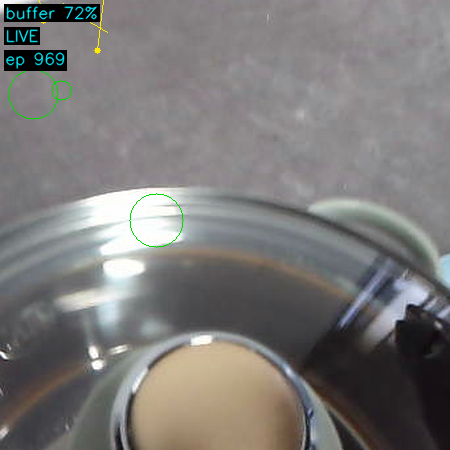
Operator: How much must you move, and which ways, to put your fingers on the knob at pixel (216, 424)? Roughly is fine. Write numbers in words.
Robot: right by four millimetres, then down by twenty-four millimetres, then back by two millimetres
